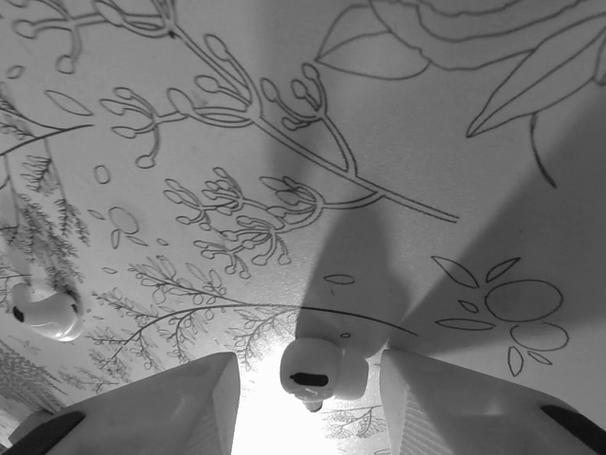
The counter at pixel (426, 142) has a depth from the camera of 6 centimetres.
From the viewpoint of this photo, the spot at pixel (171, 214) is 9 centimetres away.
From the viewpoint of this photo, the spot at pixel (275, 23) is 5 centimetres away.
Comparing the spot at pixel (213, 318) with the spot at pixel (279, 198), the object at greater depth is the spot at pixel (213, 318).
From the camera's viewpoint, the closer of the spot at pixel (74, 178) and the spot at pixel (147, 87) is the spot at pixel (147, 87).
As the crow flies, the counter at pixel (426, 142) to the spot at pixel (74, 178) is 9 centimetres.
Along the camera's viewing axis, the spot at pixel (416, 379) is 7 centimetres out.
